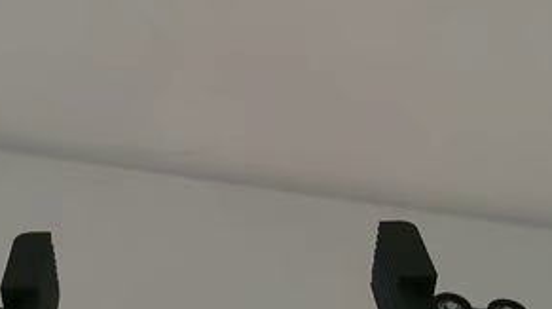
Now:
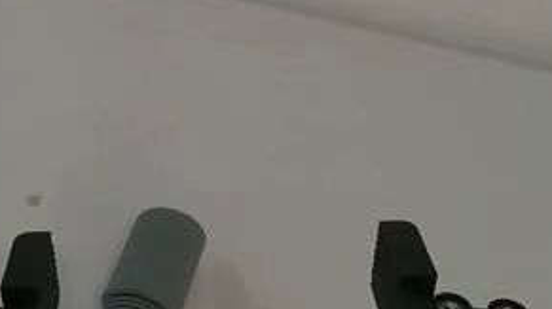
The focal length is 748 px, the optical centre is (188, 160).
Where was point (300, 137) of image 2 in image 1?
[322, 293]
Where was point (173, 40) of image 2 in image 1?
[204, 221]
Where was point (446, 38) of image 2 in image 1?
[446, 206]
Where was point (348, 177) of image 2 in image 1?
out of view
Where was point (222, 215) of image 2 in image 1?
out of view
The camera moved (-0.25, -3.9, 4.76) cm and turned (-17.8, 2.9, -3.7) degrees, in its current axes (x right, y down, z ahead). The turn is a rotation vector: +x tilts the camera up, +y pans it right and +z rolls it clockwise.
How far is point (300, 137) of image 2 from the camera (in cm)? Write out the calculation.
Match in image 1: (322, 293)
Lens distortion: small
Without the rotation = (322, 293) rotated by (17.8, -2.9, 3.7) degrees = (281, 66)
Shift in y = 66 - 137 = -71 px
Pixels from centre = 66 - 160 = -94 px
Depth = (focal length * move down - pixels from centre * move ahead) / shift = (748 * (-3.9) - (-94) * 4.76) / (-71) = (-2917.2 - (-447.44)) / (-71) = -2469.76 / (-71) = 34.8 cm
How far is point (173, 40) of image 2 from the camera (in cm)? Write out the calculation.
Match in image 1: (204, 221)
Lens distortion: small
Without the rotation = (204, 221) rotated by (17.8, -2.9, 3.7) degrees = (169, -15)
Shift in y = -15 - 40 = -55 px
Pixels from centre = -15 - 160 = -175 px
Depth = (focal length * move down - pixels from centre * move ahead) / shift = (748 * (-3.9) - (-175) * 4.76) / (-55) = (-2917.2 - (-833)) / (-55) = -2084.2 / (-55) = 37.9 cm
